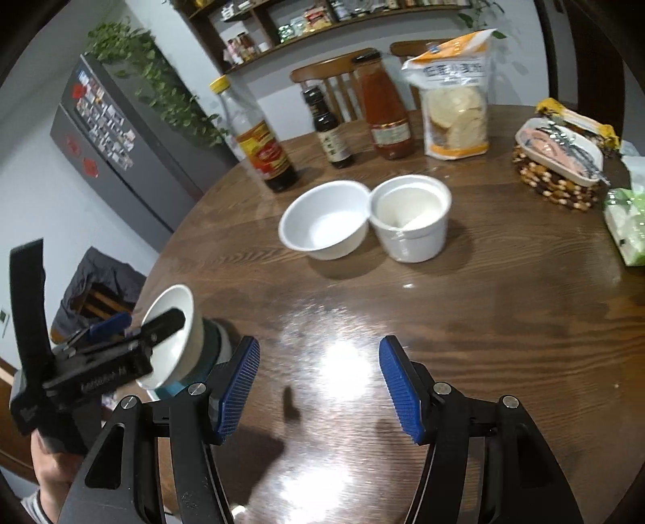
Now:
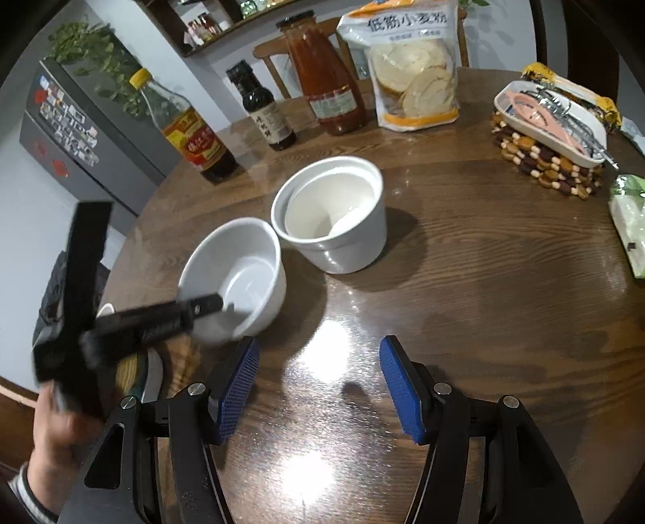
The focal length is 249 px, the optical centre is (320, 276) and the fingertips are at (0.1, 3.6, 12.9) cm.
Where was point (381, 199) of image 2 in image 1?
[448, 207]
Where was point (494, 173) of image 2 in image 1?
[517, 194]
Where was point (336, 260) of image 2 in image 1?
[408, 249]
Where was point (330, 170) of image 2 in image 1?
[404, 184]
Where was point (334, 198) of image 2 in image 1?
[403, 207]
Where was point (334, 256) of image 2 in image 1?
[408, 245]
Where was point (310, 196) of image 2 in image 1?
[388, 202]
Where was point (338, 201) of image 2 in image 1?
[406, 209]
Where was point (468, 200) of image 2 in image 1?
[499, 213]
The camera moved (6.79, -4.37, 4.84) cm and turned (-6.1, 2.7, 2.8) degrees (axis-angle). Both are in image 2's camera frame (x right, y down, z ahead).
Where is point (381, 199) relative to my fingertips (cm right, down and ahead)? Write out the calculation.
Match in image 1: (448, 207)
Lens distortion: too large to triangulate
Estimated depth ≈ 15.3 cm
Right of the camera ≈ 4.0 cm
Down from the camera ≈ -5.0 cm
From the fingertips = (right, down, depth) - fingertips = (4.0, -5.0, 15.3) - (0.1, 3.6, 12.9) = (3.9, -8.6, 2.4) cm
If I closed now, would that point be between the fingertips? no
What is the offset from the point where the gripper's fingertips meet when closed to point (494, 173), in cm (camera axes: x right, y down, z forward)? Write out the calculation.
Match in image 1: (517, 194)
Lens distortion: too large to triangulate
Estimated depth ≈ 19.3 cm
Right of the camera ≈ 17.8 cm
Down from the camera ≈ -10.5 cm
From the fingertips = (right, down, depth) - fingertips = (17.8, -10.5, 19.3) - (0.1, 3.6, 12.9) = (17.7, -14.1, 6.4) cm
If I closed now, would that point be between the fingertips? no
